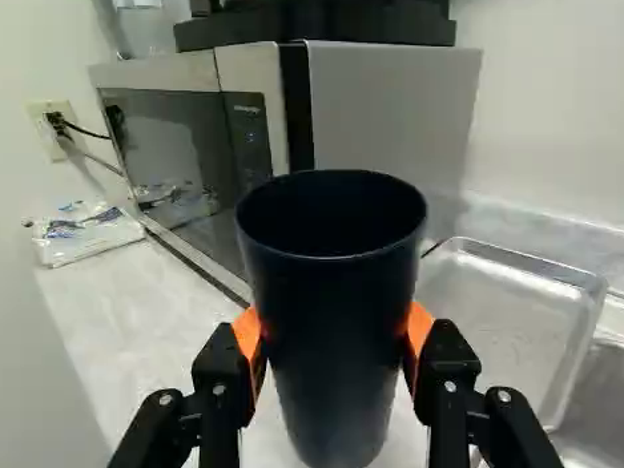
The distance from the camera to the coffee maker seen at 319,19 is 29 centimetres.
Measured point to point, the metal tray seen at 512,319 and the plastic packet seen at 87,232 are 75 centimetres apart.
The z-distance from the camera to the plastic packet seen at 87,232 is 64 centimetres.
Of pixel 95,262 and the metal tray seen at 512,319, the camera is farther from pixel 95,262.
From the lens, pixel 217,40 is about 36 centimetres away.
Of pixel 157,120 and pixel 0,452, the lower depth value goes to pixel 157,120.
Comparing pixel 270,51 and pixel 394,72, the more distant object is pixel 394,72.
